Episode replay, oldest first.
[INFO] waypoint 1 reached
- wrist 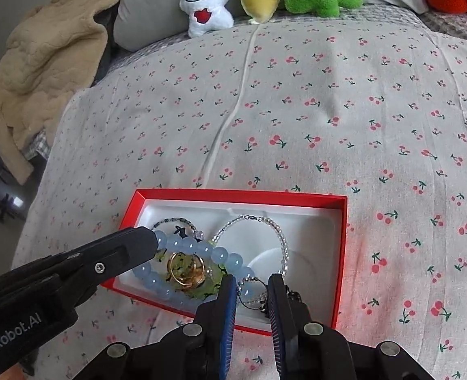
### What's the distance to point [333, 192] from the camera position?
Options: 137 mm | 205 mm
205 mm

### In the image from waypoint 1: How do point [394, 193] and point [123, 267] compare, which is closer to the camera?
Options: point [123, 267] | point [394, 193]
point [123, 267]

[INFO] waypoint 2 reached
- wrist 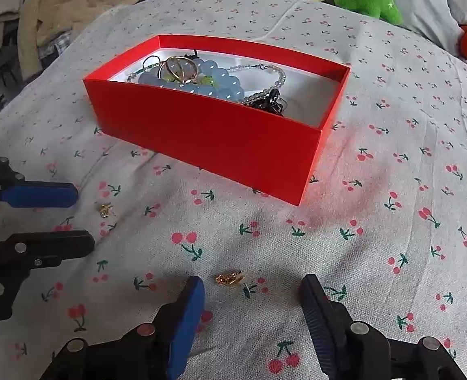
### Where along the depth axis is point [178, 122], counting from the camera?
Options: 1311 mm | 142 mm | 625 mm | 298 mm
142 mm

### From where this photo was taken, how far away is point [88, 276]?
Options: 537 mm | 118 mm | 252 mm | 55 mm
118 mm

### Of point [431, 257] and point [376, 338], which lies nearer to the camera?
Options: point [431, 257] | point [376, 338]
point [376, 338]

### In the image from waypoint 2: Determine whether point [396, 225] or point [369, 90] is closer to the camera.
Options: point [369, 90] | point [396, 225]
point [396, 225]

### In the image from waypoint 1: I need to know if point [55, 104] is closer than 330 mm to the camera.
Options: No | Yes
No

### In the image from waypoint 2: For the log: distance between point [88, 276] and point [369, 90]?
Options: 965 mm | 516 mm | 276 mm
276 mm

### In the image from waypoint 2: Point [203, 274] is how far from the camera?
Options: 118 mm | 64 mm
118 mm

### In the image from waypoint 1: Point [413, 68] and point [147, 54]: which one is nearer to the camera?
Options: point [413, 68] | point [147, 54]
point [413, 68]

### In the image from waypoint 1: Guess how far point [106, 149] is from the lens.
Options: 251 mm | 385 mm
385 mm

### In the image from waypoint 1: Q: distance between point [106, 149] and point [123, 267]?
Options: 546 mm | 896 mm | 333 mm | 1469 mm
333 mm

